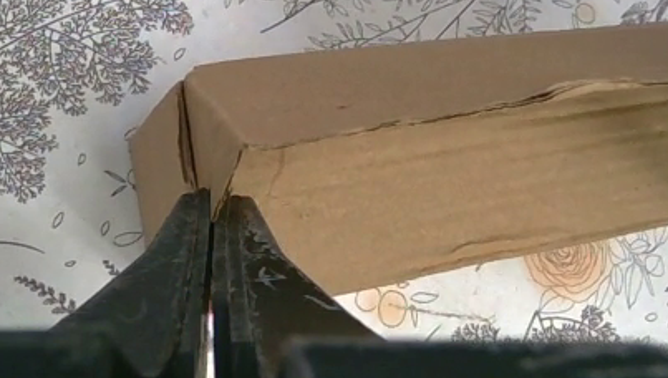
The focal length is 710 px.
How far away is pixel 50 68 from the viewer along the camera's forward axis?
8.96 inches

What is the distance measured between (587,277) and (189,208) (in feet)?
0.696

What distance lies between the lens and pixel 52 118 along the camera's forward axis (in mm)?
227

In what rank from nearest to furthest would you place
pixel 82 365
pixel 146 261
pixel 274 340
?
pixel 82 365
pixel 274 340
pixel 146 261

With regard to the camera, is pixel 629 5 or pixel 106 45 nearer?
pixel 106 45

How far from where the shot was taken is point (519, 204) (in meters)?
0.178

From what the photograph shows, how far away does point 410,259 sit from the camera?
0.560ft

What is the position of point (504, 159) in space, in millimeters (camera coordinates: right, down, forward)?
(39, -7, 175)

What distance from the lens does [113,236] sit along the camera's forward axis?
0.759ft

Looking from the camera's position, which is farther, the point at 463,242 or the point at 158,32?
the point at 158,32

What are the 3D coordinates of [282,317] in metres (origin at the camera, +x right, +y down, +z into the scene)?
(-0.006, 0.015, 0.084)

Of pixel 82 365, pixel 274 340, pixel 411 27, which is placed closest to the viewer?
pixel 82 365

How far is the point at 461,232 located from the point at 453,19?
0.453 feet

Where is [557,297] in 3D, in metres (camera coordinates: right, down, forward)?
(0.084, 0.041, 0.292)

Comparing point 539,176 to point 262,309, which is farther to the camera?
point 539,176

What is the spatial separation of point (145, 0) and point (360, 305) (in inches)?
5.22

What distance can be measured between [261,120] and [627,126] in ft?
0.338

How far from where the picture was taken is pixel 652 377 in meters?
0.035

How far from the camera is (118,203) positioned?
0.764 feet

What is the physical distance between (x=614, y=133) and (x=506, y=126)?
0.098 feet

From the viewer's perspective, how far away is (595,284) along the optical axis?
0.980 feet

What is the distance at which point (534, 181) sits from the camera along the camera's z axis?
17.8 centimetres

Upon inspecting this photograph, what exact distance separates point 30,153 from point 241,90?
116 millimetres
